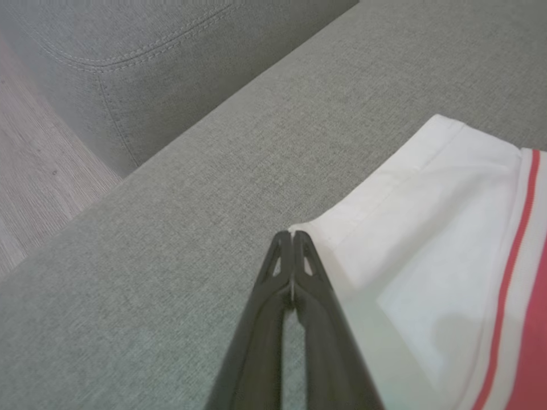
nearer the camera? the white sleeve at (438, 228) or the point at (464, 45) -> The white sleeve at (438, 228).
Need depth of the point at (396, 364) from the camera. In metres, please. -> 0.111 metres.
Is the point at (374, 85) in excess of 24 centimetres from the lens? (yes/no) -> No.
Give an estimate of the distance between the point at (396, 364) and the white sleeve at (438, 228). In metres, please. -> 0.068 metres.
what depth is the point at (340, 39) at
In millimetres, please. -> 213 millimetres.
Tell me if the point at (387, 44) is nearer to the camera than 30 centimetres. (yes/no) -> Yes.
